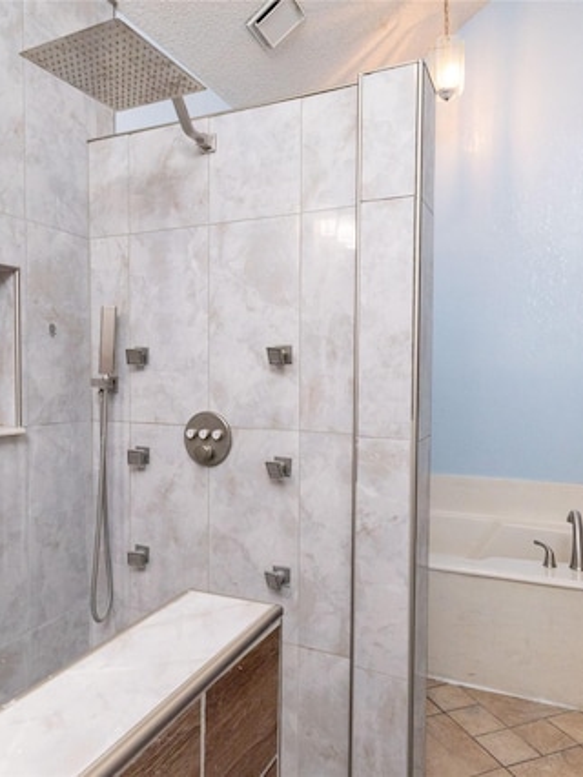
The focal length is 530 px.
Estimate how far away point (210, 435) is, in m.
1.669
